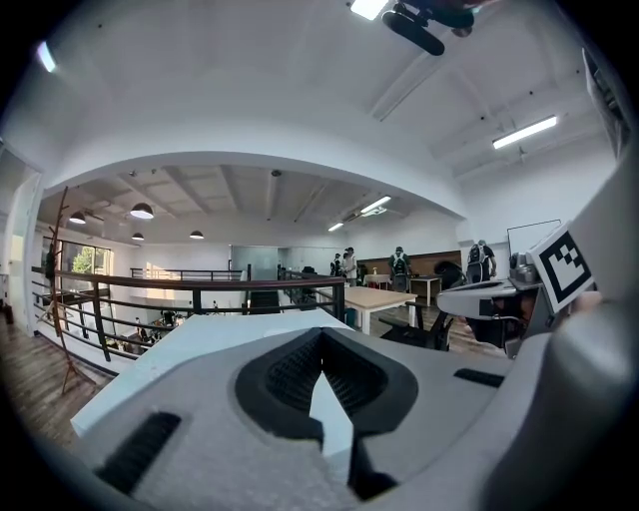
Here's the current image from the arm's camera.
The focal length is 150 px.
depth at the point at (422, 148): 2.26 meters.
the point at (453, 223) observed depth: 3.18 meters.
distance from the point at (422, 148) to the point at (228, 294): 7.33 meters.
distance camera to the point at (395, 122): 1.96 meters.
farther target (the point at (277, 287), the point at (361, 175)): The point at (361, 175).
